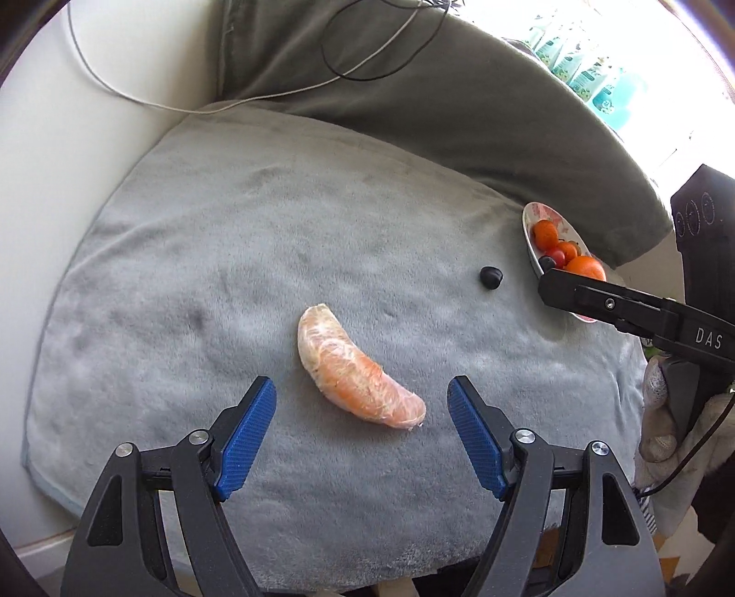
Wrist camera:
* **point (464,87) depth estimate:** 24.6 cm.
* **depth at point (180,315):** 16.5 cm.
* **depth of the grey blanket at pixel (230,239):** 19.9 cm.
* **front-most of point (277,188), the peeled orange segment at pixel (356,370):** The peeled orange segment at pixel (356,370).
